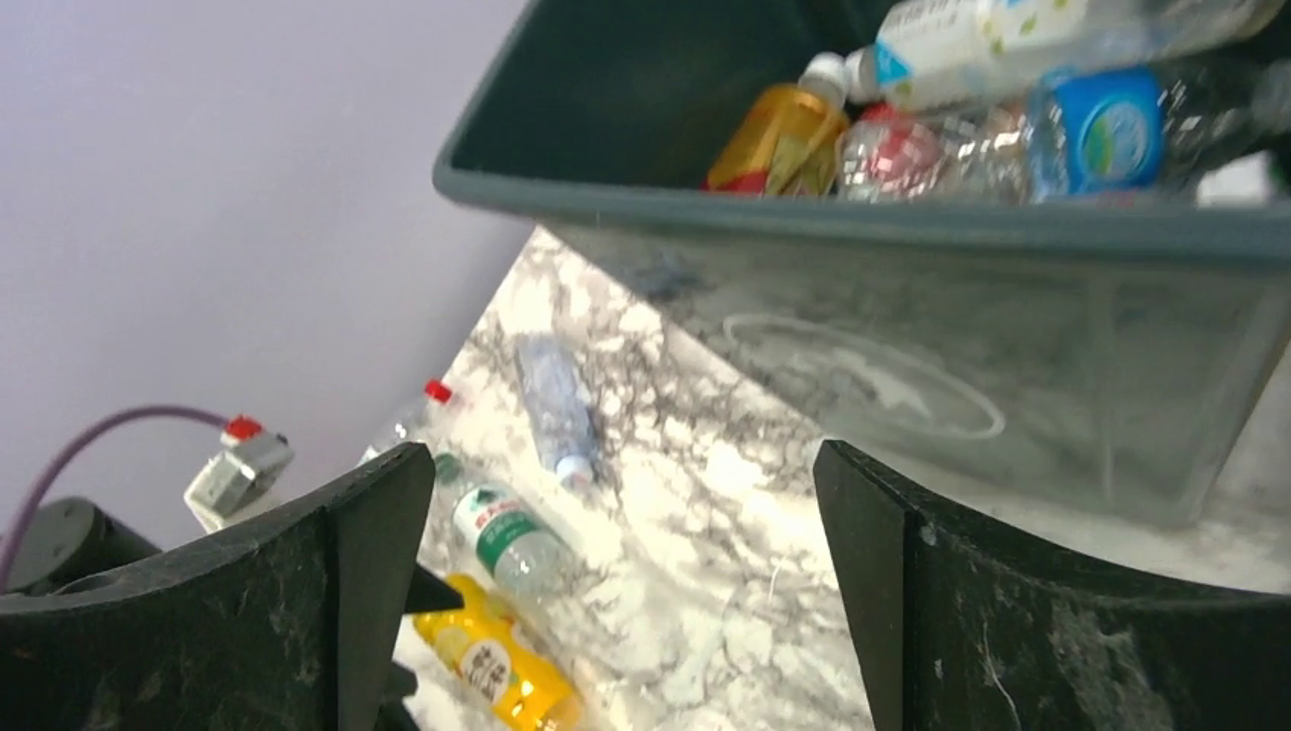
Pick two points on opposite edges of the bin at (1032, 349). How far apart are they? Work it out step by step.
True size ≈ 32.3 cm
Opposite edges: (510, 38), (1245, 416)
Size in the image = √((1245 − 510)² + (416 − 38)²) = 827 px
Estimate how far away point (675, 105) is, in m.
0.376
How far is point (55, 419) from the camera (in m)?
0.635
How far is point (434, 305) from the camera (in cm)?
85.8
